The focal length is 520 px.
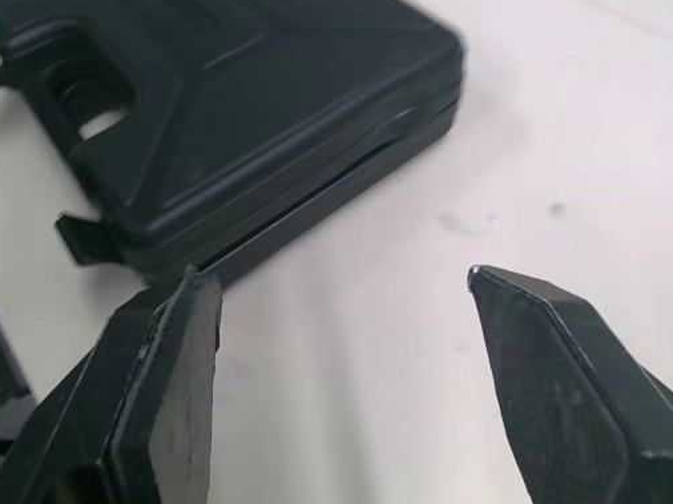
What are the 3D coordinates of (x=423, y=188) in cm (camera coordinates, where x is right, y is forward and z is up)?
(4.1, 25.4, 3.1)

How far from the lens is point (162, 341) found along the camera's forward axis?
67 mm

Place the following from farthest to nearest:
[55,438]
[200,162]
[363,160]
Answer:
1. [363,160]
2. [200,162]
3. [55,438]

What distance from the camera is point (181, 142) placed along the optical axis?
0.661 feet

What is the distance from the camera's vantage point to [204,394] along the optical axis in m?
0.08

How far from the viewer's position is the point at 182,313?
0.241 feet

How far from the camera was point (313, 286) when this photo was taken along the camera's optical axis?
233 millimetres

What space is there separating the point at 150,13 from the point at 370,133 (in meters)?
0.12

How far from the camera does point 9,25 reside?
0.25 metres

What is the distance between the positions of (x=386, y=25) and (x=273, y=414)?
0.17 meters

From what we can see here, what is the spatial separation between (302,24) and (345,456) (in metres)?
0.18

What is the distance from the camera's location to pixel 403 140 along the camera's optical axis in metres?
0.24

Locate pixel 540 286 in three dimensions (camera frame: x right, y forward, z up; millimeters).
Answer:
(32, 84, -5)

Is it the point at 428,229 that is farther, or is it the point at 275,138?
the point at 428,229

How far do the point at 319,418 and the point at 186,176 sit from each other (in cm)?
10.7

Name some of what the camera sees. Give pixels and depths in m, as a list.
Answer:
- case (230, 56): 0.224 m

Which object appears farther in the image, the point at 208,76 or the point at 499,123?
the point at 499,123

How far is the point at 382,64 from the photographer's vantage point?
0.708 feet
